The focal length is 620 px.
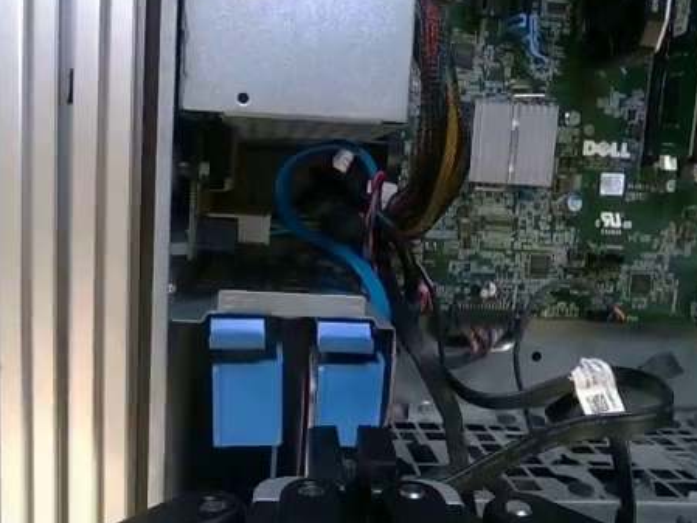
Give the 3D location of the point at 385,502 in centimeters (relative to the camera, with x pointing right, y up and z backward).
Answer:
(0.7, -4.5, -11.4)

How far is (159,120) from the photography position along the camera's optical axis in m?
0.157

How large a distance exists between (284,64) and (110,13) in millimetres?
202

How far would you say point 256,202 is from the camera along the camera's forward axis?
24.2 centimetres

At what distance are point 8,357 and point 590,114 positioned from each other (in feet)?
1.117

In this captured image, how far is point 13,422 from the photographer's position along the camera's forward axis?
33.0 cm

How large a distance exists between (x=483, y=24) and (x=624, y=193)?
0.383 feet

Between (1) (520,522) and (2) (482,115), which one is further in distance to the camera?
(2) (482,115)

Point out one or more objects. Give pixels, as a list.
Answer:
- white tag (595, 387)

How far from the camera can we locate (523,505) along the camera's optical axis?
0.108 m

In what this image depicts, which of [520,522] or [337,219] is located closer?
[520,522]

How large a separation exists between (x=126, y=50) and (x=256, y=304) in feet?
0.681

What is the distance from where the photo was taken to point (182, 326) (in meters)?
0.179

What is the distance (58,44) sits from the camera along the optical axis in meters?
0.312

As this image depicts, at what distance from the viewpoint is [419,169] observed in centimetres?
24.8

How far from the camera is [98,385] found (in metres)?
0.336

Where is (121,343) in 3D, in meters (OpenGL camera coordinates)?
(-0.128, -0.046, -0.336)

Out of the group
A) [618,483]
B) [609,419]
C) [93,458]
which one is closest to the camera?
[609,419]
